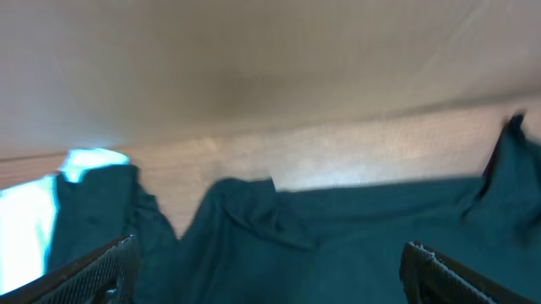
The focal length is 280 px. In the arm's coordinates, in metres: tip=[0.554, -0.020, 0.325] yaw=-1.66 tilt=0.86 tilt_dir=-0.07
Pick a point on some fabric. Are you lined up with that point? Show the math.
Fabric: pixel (279, 247)
Spot straight below the gripper: (273, 265)
Offset right in the picture ≈ 0.008 m
Offset up in the picture ≈ 0.024 m
Picture right, in the arm's axes = (cos(yaw), sin(yaw)) = (cos(-1.66), sin(-1.66)) = (-0.089, -0.996)
Picture up, in the arm's axes = (-sin(yaw), cos(yaw)) = (0.996, -0.089)
Move = offset right × picture right + offset up × picture up = 0.008 × (-0.089, -0.996) + 0.024 × (0.996, -0.089) = (0.023, -0.010) m
Goal = tip + move = (0.554, -0.020) + (0.023, -0.010) = (0.577, -0.030) m
Distance to move = √(0.023² + (-0.010)²) = 0.025 m
Lined up (within 0.02 m)? 0.025 ≥ 0.02, so no
